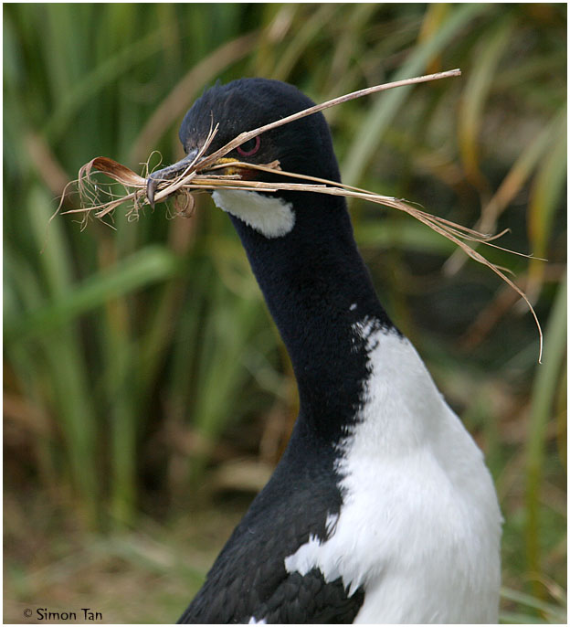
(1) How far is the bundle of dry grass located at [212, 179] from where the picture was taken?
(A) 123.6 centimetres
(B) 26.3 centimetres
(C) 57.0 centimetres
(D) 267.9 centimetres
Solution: C
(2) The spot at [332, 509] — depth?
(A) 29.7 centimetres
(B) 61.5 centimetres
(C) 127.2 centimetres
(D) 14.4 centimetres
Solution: B
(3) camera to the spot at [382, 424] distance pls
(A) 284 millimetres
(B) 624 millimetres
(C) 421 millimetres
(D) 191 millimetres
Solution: B
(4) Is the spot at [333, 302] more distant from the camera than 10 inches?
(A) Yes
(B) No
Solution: A
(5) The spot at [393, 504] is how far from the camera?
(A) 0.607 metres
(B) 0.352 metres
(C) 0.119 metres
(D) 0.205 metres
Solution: A
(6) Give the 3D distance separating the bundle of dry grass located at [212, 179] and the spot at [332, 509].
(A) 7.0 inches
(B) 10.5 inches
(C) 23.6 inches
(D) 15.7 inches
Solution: A
